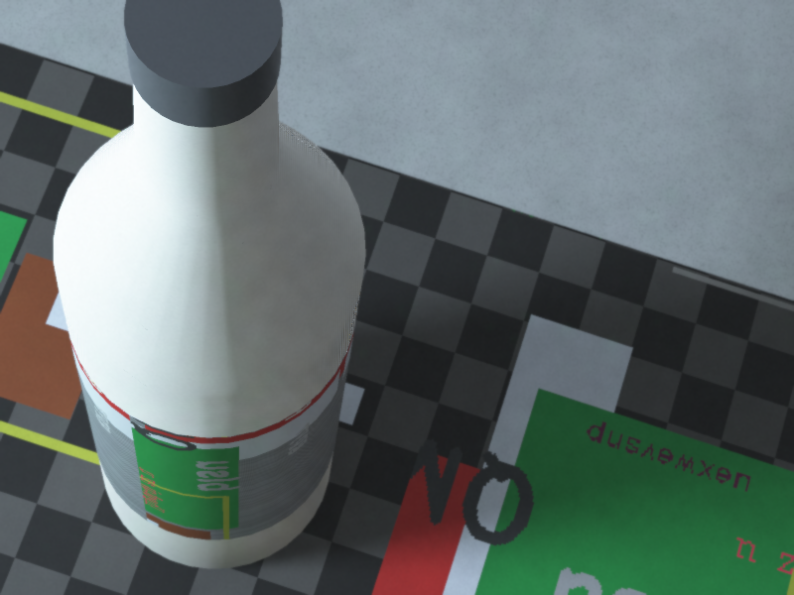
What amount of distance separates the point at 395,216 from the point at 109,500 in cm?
14.1

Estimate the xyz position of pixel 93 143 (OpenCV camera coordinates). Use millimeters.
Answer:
(-107, -54, 686)

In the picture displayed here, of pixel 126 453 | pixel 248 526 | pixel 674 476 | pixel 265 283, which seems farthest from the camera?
pixel 674 476

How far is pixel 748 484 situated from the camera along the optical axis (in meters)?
0.661

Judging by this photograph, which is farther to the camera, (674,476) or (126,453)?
(674,476)

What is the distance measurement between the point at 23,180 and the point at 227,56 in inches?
12.91

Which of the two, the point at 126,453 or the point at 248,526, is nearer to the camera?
the point at 126,453

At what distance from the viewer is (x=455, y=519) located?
0.648 m

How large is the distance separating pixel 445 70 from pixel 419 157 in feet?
0.236

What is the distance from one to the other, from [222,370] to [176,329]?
0.017 m

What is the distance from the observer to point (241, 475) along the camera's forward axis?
0.534m

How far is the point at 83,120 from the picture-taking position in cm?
68.9

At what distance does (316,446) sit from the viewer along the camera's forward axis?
55.4 cm

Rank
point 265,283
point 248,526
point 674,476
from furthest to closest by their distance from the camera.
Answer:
point 674,476 > point 248,526 > point 265,283

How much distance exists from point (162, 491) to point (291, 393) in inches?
3.49

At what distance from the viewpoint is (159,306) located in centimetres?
44.3

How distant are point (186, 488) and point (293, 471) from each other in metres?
0.032

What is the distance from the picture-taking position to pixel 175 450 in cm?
51.1

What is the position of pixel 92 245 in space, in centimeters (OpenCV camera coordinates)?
(-7.0, -1.2, 45.0)

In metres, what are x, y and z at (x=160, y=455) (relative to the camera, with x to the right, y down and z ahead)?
(-0.063, 0.042, 0.520)

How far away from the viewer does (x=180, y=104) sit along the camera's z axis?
0.371 meters

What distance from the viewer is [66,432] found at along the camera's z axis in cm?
64.8

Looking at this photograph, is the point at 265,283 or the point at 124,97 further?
the point at 124,97
